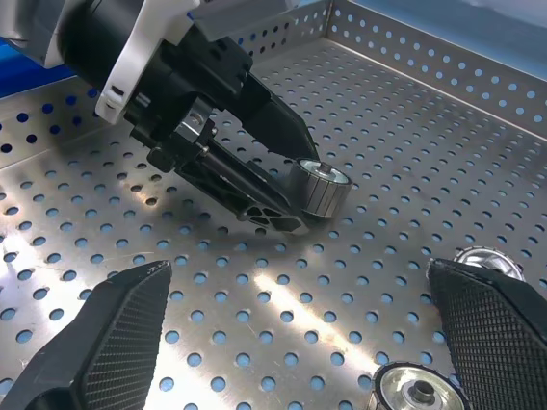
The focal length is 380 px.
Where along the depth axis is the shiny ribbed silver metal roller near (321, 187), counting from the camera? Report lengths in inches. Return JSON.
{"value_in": 8.6}
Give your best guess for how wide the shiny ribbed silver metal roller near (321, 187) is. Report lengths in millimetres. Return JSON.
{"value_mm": 37}
